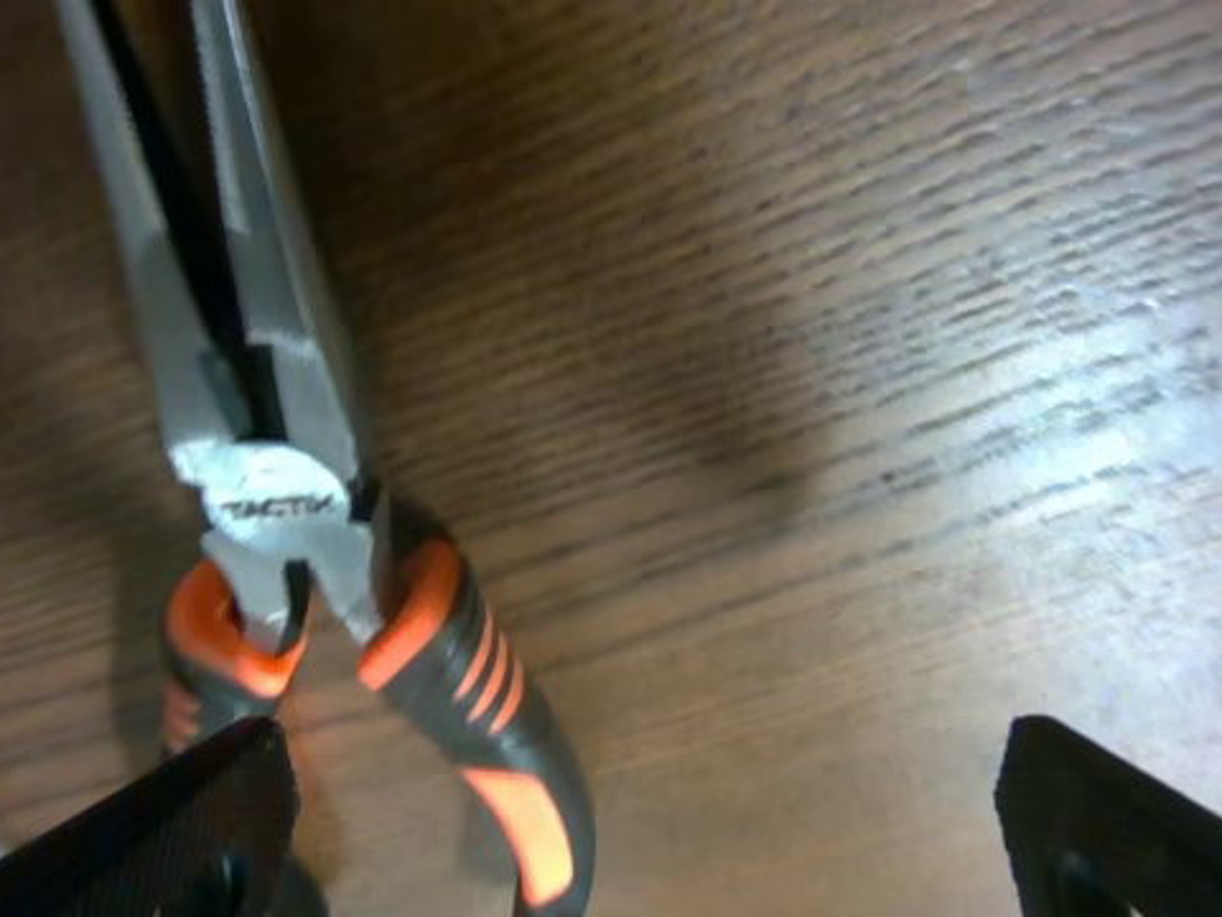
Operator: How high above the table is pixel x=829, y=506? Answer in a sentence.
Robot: Its height is 0 mm.
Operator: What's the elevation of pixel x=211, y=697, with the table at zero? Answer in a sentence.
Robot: It's 16 mm up.
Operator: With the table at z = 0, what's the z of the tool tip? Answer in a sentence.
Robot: The drop is 29 mm.
